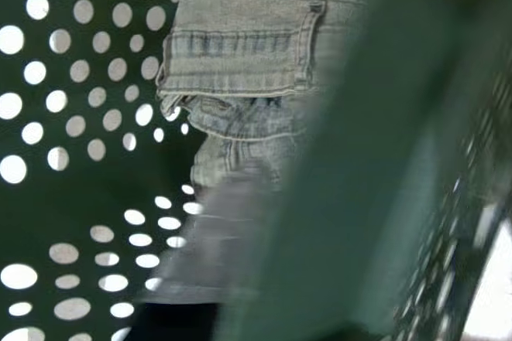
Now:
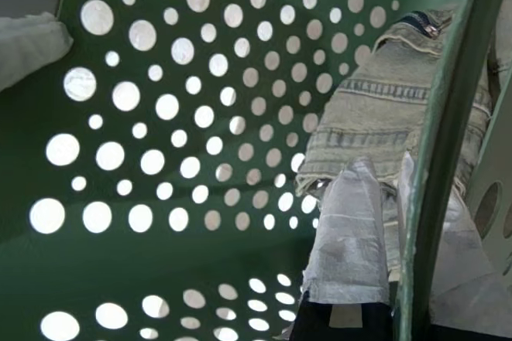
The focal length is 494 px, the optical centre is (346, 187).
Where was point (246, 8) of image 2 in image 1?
out of view
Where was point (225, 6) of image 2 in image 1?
out of view
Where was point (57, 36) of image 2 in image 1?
out of view
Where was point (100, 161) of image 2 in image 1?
out of view
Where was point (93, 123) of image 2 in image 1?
out of view
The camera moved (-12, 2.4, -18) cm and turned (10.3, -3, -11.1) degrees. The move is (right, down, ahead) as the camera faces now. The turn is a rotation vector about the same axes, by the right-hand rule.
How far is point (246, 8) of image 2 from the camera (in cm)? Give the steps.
In image 1: out of view, so can't triangulate
Depth ≈ 32.7 cm
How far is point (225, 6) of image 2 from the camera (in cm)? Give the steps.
In image 1: out of view, so can't triangulate
Depth ≈ 31.2 cm
